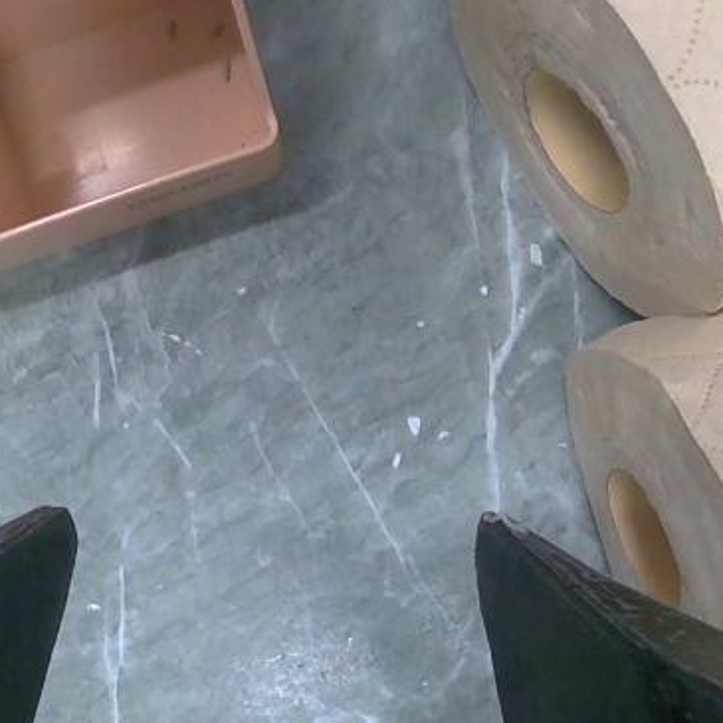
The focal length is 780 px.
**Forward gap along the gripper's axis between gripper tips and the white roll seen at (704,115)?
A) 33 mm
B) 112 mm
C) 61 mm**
C

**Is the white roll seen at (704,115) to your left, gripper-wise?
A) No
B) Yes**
A

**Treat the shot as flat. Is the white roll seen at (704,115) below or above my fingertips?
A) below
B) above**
B

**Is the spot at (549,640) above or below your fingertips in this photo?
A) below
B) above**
A

